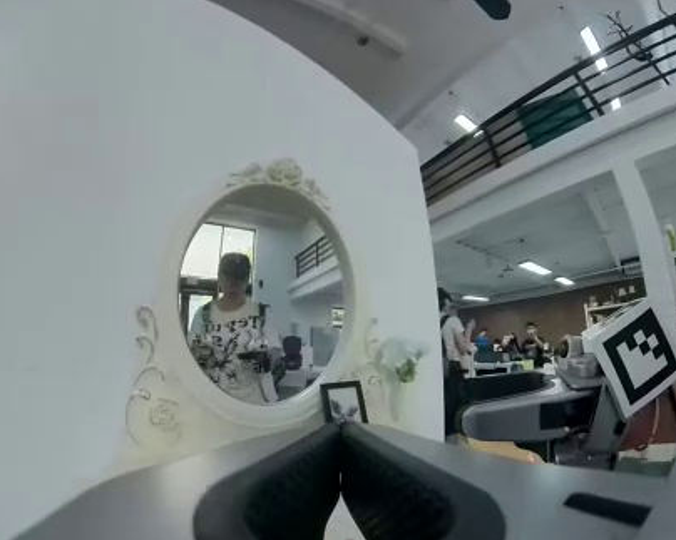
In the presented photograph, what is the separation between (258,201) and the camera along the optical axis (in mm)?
721

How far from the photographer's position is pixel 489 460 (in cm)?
6.0

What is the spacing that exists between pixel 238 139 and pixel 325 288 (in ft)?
1.78

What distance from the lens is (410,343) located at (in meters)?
0.75

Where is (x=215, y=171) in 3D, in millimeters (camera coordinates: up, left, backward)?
(288, 348, -671)

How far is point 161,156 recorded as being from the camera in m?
0.60

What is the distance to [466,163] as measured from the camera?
9.837 ft

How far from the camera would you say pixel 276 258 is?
72.9 centimetres

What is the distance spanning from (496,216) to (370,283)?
2.57 meters

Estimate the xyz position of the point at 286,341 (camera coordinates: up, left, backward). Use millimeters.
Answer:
(-197, 142, -670)

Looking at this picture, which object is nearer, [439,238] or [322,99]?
[322,99]

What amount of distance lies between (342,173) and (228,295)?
579 millimetres

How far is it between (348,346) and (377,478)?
2.145ft

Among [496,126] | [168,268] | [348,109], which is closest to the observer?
[168,268]

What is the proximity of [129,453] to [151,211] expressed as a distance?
577 mm

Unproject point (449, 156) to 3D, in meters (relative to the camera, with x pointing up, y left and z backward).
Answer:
(1.662, -1.579, -3.374)

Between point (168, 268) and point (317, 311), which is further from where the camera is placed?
point (317, 311)

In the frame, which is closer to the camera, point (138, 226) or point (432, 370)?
point (138, 226)

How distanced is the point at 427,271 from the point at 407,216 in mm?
247

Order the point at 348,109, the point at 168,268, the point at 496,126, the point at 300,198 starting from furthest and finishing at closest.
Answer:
the point at 496,126
the point at 348,109
the point at 300,198
the point at 168,268

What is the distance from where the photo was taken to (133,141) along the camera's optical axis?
57.1 cm

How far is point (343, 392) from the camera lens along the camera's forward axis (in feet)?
2.06

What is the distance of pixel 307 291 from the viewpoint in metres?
0.75
